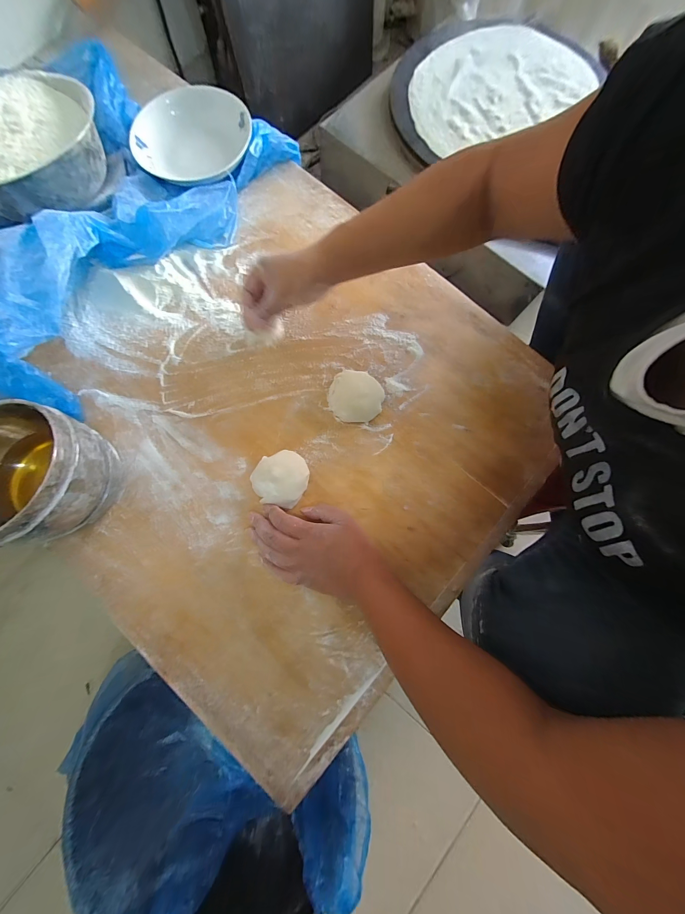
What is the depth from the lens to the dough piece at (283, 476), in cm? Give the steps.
Opposite edges: (249, 479), (309, 478)
Physical size across the view ≈ 8.0 cm
Apparent size = √((309 − 249)² + (479 − 478)²) = 60 px
Focal length ≈ 300 px
Distance = focal length × physical size ÷ apparent size = 300 × 8.0 ÷ 60 = 40.0 cm
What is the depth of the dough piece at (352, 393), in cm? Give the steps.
Opposite edges: (327, 396), (385, 396)
Physical size across the view ≈ 8.2 cm
Apparent size = 385 − 327 = 58 px
Distance = focal length × physical size ÷ apparent size = 300 × 8.2 ÷ 58 = 42.4 cm
